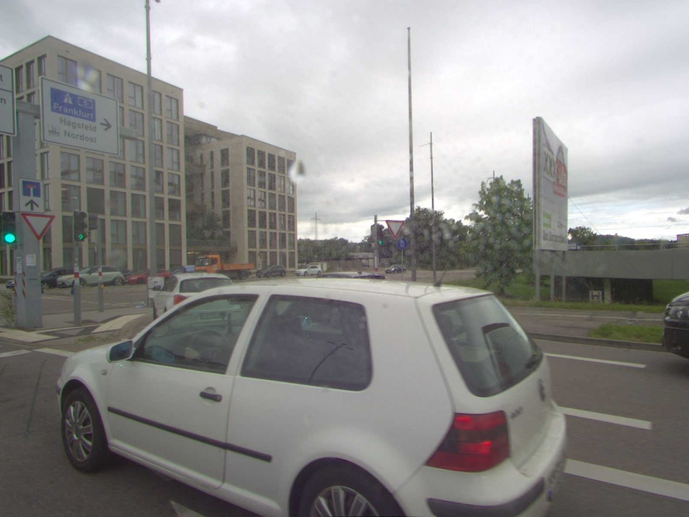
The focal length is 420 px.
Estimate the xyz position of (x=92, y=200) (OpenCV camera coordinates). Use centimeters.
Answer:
(-3048, -676, 5348)

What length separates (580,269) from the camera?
2108cm

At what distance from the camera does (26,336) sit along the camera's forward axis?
1054cm

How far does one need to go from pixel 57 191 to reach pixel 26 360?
168 feet

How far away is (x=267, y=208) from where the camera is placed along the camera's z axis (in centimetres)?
7922

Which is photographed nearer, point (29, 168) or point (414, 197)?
point (414, 197)

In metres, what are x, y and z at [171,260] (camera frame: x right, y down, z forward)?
(-24.68, 0.28, 62.20)

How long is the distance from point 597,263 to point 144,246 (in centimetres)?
5516

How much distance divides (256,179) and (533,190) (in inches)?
2671

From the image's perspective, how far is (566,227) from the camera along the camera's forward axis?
1705 centimetres

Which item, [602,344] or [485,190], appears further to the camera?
[485,190]

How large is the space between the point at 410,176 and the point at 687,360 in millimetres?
13085

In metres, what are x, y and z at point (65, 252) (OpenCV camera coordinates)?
(-31.97, -0.61, 50.81)

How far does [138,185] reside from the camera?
192ft

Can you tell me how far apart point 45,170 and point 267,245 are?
3506cm

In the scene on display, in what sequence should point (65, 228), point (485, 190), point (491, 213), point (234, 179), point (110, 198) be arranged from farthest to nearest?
1. point (234, 179)
2. point (110, 198)
3. point (65, 228)
4. point (485, 190)
5. point (491, 213)

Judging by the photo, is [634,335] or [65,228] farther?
[65,228]

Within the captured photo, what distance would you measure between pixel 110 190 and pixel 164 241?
373 inches

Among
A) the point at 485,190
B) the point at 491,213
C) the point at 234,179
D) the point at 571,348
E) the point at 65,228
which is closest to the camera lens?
the point at 571,348

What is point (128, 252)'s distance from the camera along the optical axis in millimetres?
57179

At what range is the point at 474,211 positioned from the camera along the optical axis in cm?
3172

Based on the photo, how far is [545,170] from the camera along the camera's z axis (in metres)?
14.0

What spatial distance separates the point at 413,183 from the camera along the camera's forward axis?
60.6 ft
